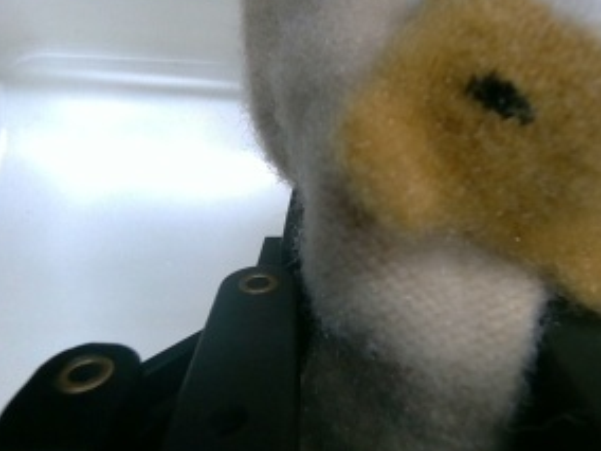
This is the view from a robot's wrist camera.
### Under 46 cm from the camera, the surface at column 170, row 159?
Yes.

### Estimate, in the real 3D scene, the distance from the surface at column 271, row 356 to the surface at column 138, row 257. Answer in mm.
211 mm.

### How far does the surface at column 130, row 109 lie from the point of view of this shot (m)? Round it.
0.28 m.

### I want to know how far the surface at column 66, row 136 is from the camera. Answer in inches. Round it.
10 in.

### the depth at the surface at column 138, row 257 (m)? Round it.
0.26 m.

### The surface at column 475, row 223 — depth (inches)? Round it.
2 in.

